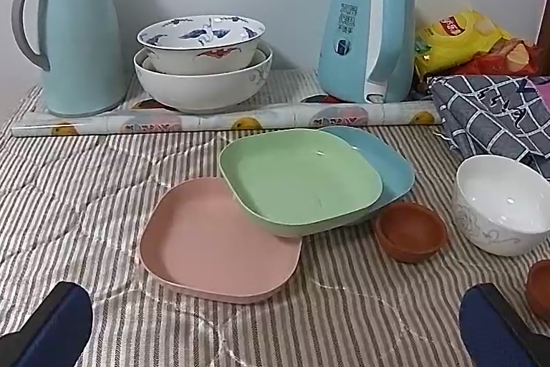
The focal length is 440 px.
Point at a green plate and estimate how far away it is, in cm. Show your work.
Position in the image: (302, 181)
Edge pixels: (235, 194), (370, 165)
Apparent size = √((370 - 235)² + (194 - 165)²) = 138 px
True size ≈ 13.6 cm
Distance from the camera = focal length · true size / apparent size = 440 · 13.6 / 138 = 43.4 cm
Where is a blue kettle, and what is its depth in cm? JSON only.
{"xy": [79, 58], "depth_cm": 54.0}
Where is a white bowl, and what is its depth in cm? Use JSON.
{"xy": [505, 204], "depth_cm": 43.7}
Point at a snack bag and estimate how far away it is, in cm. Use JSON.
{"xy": [449, 42], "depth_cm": 65.4}
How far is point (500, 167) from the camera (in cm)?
44.7
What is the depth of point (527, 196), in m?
0.426
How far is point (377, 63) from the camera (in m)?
0.545
